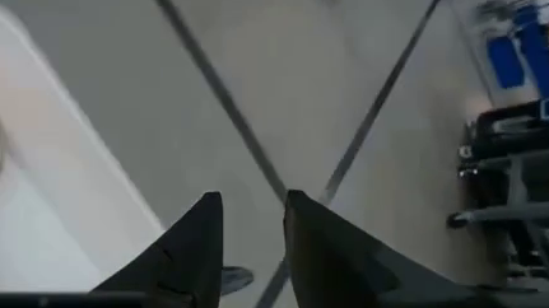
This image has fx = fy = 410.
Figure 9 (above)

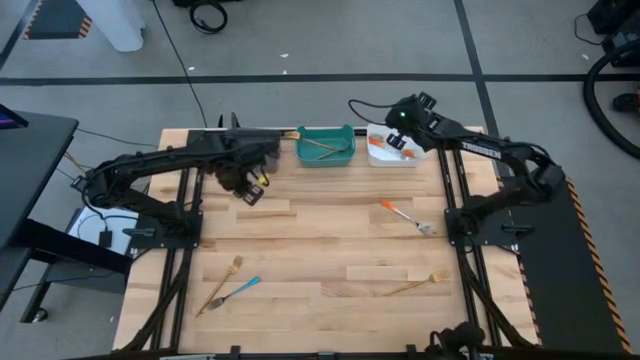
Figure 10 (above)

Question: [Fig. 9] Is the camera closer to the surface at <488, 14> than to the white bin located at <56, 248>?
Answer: No

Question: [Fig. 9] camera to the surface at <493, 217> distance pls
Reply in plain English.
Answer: 10.0 ft or so.

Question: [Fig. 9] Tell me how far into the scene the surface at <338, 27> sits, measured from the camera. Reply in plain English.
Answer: 7.8 ft, roughly.

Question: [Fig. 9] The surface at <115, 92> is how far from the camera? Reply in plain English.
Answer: The camera is 3.9 ft from the surface at <115, 92>.

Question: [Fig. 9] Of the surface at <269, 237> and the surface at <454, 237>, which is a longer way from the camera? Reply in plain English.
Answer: the surface at <454, 237>

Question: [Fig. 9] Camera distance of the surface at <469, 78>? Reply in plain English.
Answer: Maybe 13.8 ft.

